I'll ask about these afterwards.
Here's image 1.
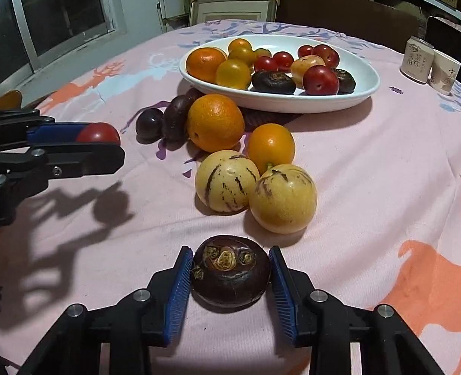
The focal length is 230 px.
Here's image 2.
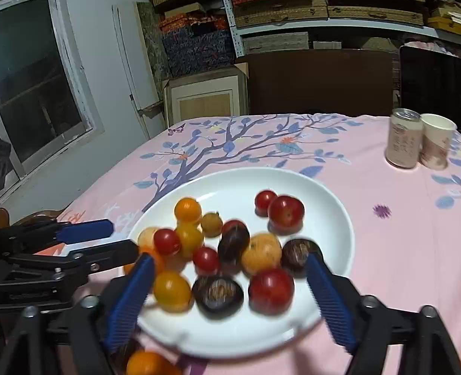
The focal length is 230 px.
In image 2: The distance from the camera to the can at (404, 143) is 290 millimetres.
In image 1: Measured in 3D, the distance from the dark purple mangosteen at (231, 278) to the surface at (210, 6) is 1696 millimetres.
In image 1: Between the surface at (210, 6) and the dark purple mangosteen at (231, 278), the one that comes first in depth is the dark purple mangosteen at (231, 278).
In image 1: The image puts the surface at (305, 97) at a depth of 172 millimetres.
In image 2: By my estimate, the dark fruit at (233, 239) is 214 millimetres from the camera.
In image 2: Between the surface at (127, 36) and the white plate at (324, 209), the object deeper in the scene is the surface at (127, 36).
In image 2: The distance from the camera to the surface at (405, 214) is 238 millimetres.
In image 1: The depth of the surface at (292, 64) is 240 millimetres.
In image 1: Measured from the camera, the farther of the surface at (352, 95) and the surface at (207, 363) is the surface at (352, 95).
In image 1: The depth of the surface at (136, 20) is 1101 millimetres.
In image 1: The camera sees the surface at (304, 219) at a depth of 117 millimetres.
